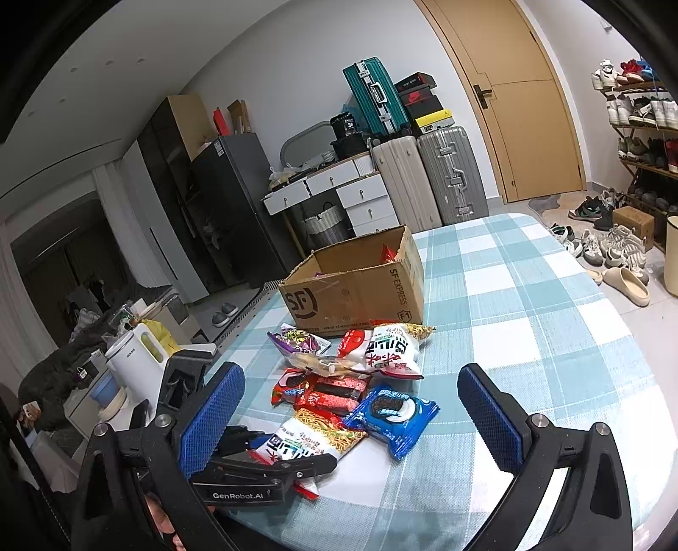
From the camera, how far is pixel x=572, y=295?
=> The camera is 0.28 metres from pixel x=572, y=295.
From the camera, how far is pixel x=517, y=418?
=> The camera is 0.07 metres from pixel x=517, y=418.
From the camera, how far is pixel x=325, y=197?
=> The camera is 2.38 metres from pixel x=325, y=197.
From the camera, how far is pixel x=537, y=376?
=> The camera is 0.22 metres from pixel x=537, y=376.
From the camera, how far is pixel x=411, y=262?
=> The camera is 0.40 metres from pixel x=411, y=262.
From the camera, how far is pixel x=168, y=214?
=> The camera is 2.52 metres from pixel x=168, y=214.
